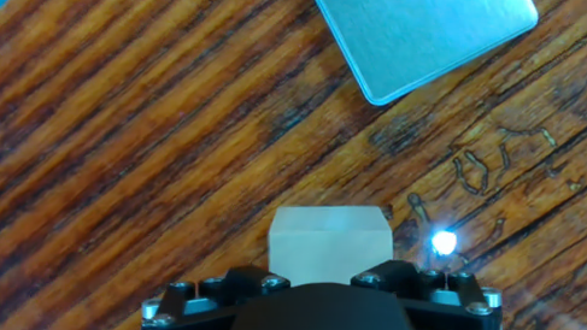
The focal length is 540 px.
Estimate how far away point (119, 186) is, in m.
0.32
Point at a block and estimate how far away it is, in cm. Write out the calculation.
Location: (328, 240)
Endpoints: (268, 246), (391, 244)
Span in the image = √((391 - 268)² + (246 - 244)²) = 123 px
True span ≈ 5.3 cm
Depth = focal length × true span / span in the image = 540 × 5.3 / 123 = 23.3 cm
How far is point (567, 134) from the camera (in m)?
0.32
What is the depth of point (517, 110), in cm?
31.6
